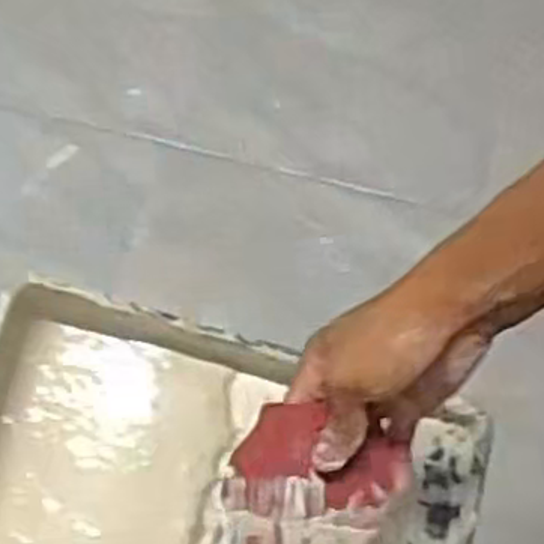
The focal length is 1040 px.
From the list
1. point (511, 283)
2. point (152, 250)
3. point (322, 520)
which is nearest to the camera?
point (511, 283)

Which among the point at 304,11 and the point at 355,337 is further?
the point at 304,11

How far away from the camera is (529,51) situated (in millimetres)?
1293

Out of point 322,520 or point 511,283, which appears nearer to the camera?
point 511,283

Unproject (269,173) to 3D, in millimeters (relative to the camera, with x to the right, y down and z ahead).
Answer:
(-3, -120, 1281)

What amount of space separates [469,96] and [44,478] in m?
0.795

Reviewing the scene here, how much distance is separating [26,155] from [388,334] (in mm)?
844

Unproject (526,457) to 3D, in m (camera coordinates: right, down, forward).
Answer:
(0.291, 0.213, 1.181)

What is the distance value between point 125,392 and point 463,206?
25.48 inches

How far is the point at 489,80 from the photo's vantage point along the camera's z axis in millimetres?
1295

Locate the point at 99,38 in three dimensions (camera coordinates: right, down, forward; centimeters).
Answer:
(-21.6, -29.3, 132.1)

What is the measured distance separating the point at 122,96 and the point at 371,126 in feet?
1.021

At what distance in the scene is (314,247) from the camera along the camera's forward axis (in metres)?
1.251

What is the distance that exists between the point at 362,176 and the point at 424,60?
0.560 ft

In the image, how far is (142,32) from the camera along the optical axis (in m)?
1.340

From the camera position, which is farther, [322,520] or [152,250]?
[152,250]

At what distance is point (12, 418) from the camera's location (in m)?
0.704

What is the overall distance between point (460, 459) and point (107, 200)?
639 mm

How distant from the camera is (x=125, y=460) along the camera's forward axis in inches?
28.07

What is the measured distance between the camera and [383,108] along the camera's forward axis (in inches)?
51.15

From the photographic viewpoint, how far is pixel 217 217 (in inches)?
49.47

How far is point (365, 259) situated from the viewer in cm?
124.8

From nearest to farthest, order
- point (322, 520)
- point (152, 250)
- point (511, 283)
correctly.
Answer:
point (511, 283)
point (322, 520)
point (152, 250)
